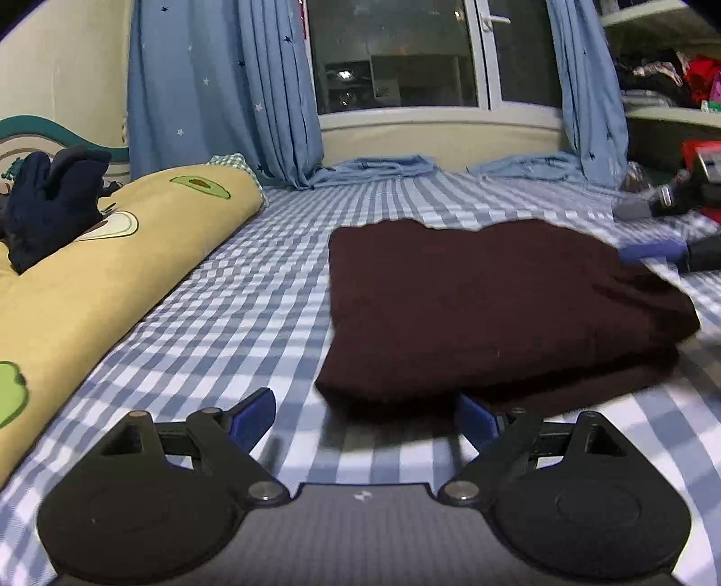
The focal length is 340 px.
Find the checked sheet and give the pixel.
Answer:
(235, 315)

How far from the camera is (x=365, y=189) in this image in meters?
1.028

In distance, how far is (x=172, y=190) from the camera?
49.6 cm

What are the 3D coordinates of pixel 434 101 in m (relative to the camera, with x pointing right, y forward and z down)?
(0.321, 1.312, -0.990)

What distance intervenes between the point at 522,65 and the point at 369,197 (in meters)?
1.195

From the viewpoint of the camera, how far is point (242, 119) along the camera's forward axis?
1.137 meters

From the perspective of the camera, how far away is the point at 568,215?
0.590 metres

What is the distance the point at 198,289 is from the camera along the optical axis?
0.404 metres

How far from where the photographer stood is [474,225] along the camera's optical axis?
0.530 m

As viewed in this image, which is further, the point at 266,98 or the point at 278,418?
the point at 266,98

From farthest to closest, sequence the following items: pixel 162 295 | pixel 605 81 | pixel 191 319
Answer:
pixel 605 81 > pixel 162 295 > pixel 191 319

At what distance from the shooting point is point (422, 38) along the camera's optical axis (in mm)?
1164

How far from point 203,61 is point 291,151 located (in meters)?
0.645

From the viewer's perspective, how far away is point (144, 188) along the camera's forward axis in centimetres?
50.2

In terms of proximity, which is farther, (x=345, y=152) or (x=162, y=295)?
(x=345, y=152)

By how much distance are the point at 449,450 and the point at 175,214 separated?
1.672 ft

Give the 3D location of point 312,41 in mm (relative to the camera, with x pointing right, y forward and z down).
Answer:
(-249, 1175, -1287)

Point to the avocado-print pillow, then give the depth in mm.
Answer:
(113,279), 295 mm

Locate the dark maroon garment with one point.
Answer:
(496,306)

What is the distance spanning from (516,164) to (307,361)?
135.3cm
